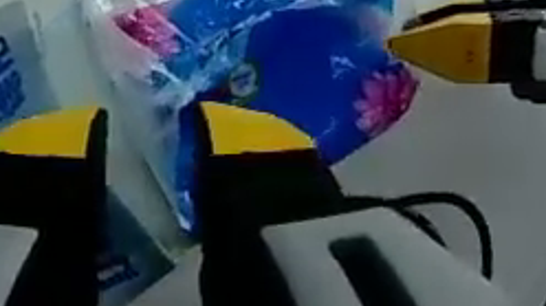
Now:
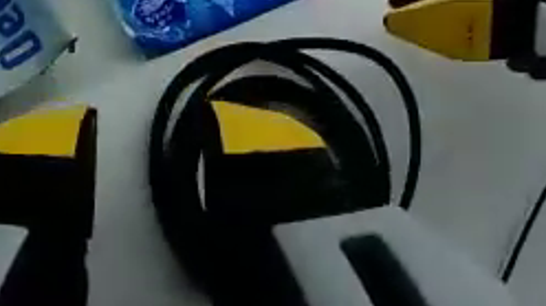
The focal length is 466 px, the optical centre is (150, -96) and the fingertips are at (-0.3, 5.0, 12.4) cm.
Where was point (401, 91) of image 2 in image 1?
[470, 216]
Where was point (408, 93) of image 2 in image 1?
[477, 216]
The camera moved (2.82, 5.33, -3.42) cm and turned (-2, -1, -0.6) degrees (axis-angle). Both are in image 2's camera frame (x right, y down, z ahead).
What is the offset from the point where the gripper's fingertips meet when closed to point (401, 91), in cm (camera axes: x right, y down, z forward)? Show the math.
Same point in image 1: (470, 216)
Lens distortion: too large to triangulate
Estimated depth ≈ 15.5 cm
Right of the camera ≈ 10.0 cm
Down from the camera ≈ 7.4 cm
From the fingertips = (right, down, depth) - fingertips = (10.0, 7.4, 15.5) - (-0.3, 5.0, 12.4) = (10.3, 2.4, 3.1) cm
Would the fingertips close on that exact spot? no
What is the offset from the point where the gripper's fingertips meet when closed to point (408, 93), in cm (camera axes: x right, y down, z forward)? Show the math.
Same point in image 1: (477, 216)
Lens distortion: too large to triangulate
Estimated depth ≈ 15.4 cm
Right of the camera ≈ 10.3 cm
Down from the camera ≈ 7.5 cm
From the fingertips = (right, down, depth) - fingertips = (10.3, 7.5, 15.4) - (-0.3, 5.0, 12.4) = (10.6, 2.5, 3.0) cm
Would the fingertips close on that exact spot? no
